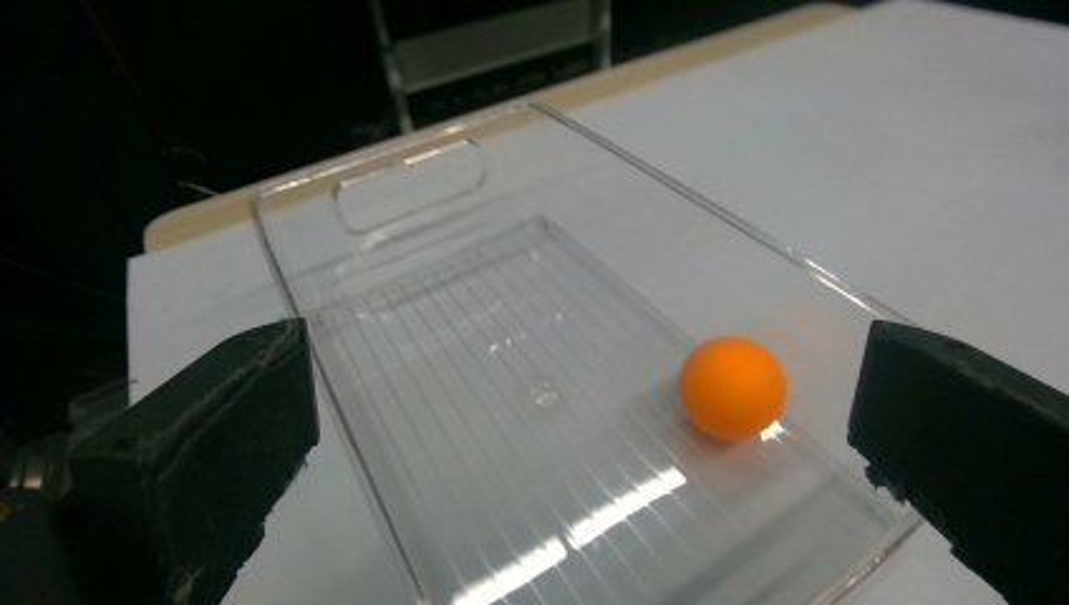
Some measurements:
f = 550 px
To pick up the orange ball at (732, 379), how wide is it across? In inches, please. 1.5 in
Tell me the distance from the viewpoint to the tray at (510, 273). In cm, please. 32.0 cm
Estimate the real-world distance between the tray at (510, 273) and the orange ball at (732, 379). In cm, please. 15.2 cm
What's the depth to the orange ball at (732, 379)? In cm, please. 20.5 cm
